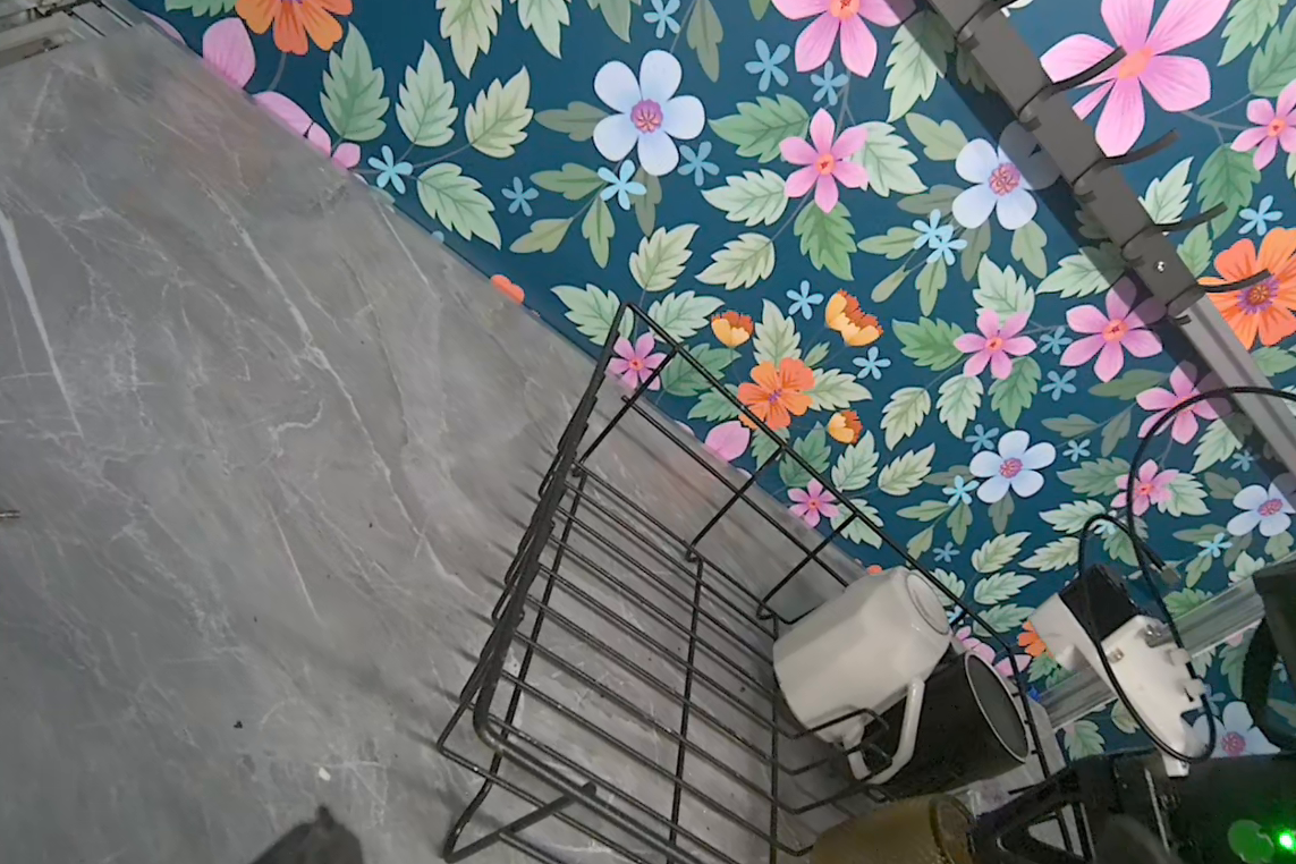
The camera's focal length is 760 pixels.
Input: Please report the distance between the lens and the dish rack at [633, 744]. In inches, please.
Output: I'd estimate 18.0 inches.
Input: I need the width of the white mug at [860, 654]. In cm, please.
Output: Somewhere near 12.3 centimetres.
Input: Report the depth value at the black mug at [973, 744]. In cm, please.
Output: Roughly 52.8 centimetres.
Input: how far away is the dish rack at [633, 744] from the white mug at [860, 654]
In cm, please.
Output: The distance is about 16.1 centimetres.
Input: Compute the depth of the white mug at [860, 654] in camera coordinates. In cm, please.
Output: Around 51.4 centimetres.
